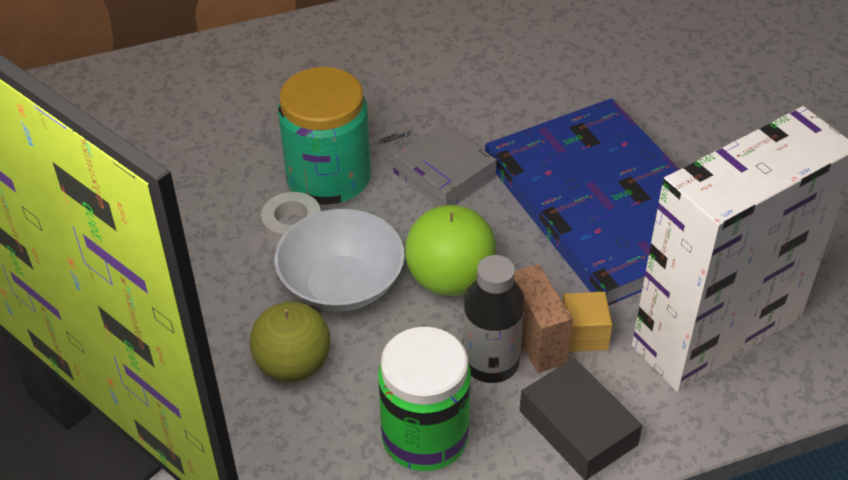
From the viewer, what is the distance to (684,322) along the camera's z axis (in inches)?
38.96

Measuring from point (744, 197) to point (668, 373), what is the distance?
200mm

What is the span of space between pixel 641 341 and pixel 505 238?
0.180 metres

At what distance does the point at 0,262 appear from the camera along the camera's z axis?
0.825m

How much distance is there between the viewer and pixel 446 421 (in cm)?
94.4

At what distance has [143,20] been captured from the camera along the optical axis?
142.2 centimetres

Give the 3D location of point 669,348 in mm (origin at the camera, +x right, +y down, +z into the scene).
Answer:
(207, 91, 1027)

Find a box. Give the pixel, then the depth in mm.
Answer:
(543, 320), 1020 mm

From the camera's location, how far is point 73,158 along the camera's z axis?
62.4 cm

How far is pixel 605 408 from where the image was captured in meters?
1.000

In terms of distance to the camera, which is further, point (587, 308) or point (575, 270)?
point (575, 270)

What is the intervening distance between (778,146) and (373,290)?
384 millimetres

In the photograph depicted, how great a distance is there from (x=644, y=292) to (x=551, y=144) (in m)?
0.254

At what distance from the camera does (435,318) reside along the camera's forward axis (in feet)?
3.623

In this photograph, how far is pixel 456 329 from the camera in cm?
109.5

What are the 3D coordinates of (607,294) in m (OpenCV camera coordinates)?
(0.166, 0.049, 1.103)

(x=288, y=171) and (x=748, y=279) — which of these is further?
(x=288, y=171)

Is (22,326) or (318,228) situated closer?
(22,326)
